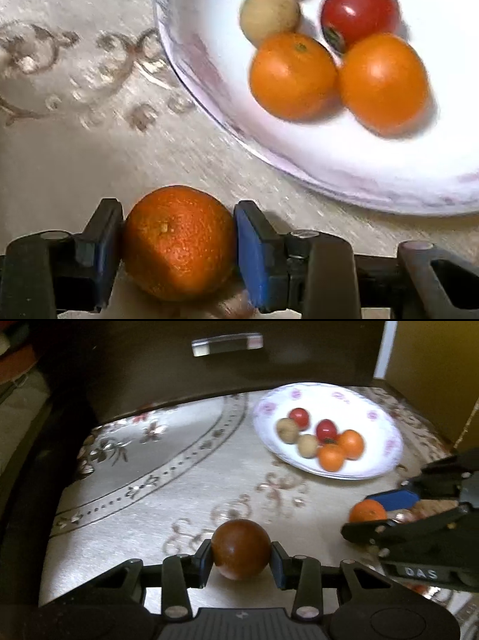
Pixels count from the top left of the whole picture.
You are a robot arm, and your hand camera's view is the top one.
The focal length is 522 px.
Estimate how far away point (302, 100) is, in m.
0.17
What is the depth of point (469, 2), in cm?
21.3
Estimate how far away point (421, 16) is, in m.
0.21
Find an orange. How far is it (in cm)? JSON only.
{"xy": [178, 242], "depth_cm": 12.3}
